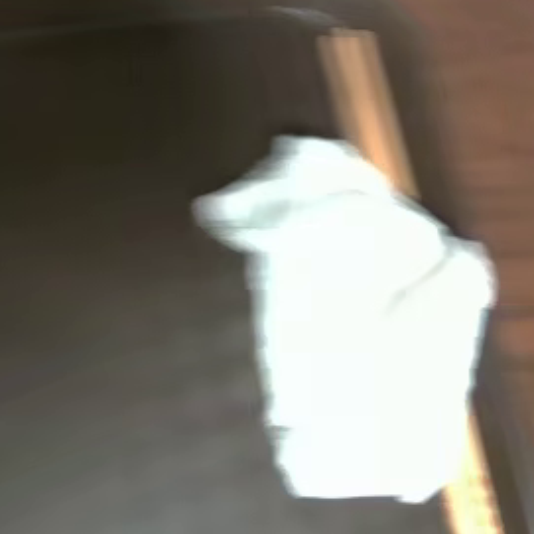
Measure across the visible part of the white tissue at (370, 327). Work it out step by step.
Real span ≈ 13.3 cm
Edge pixels: (309, 138), (427, 499)
Span in the image = √((427 - 309)² + (499 - 138)²) = 380 px
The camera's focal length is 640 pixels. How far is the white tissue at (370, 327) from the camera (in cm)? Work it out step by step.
Depth = focal length × real span / span in the image = 640 × 13.3 / 380 = 22.4 cm
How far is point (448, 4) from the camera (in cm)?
25.7
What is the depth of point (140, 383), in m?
0.204
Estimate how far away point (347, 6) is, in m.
0.241
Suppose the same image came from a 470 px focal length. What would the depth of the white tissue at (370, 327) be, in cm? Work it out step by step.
Depth = focal length × real span / span in the image = 470 × 13.3 / 380 = 16.4 cm
